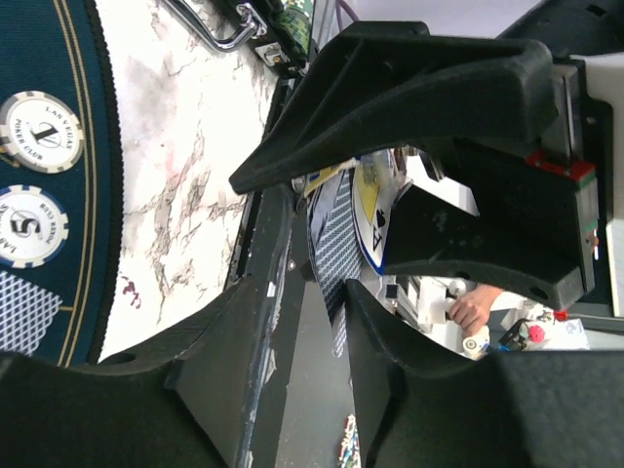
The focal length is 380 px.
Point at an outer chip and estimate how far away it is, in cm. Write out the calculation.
Position in the image: (42, 134)
Edge pixels: (42, 92), (42, 172)
Size in the image = 172 - 92 = 80 px
Real size: about 4.0 cm
Depth = focal length * real size / size in the image = 380 * 4.0 / 80 = 19.0 cm
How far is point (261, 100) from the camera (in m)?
0.387
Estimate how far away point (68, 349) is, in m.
0.205
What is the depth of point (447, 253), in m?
0.169
